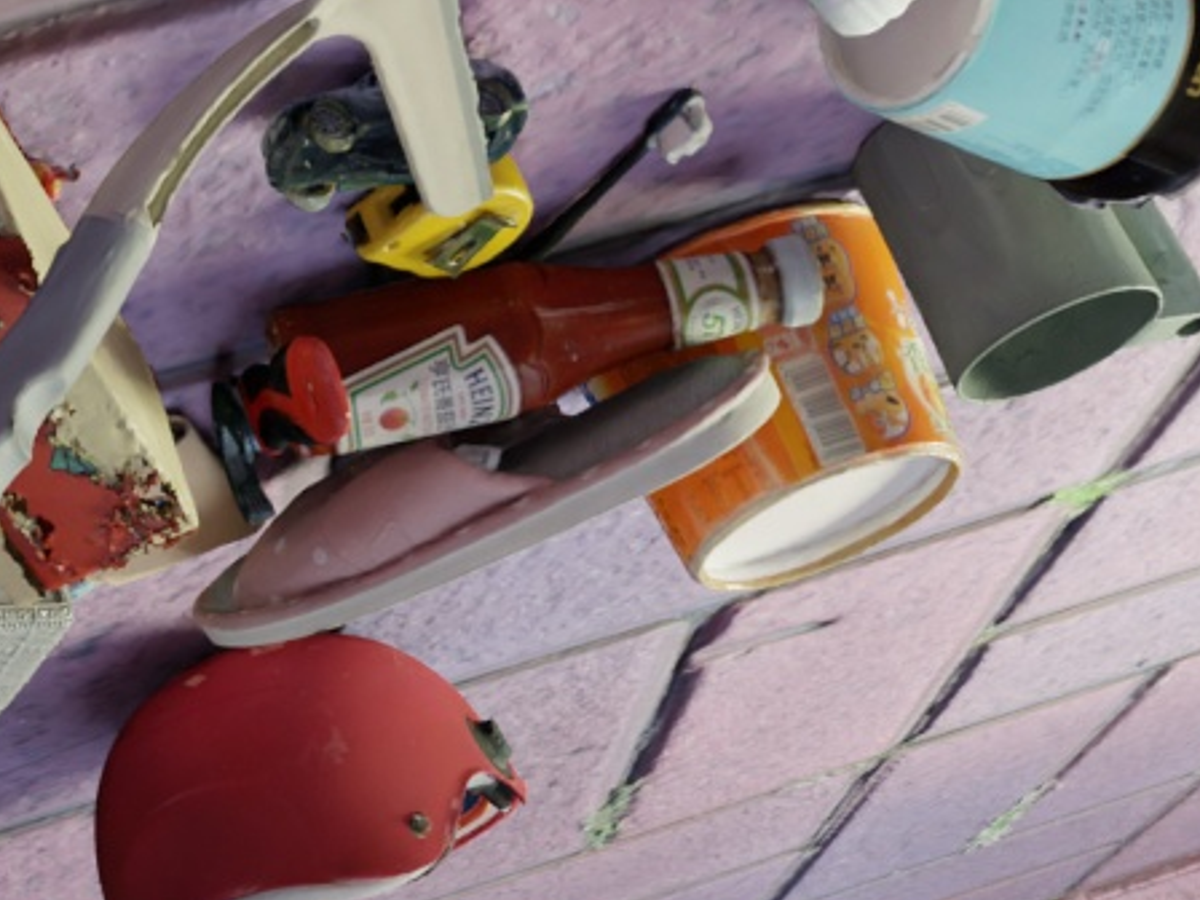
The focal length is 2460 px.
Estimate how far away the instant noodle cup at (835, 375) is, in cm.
102.4
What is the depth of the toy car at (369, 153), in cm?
79.7
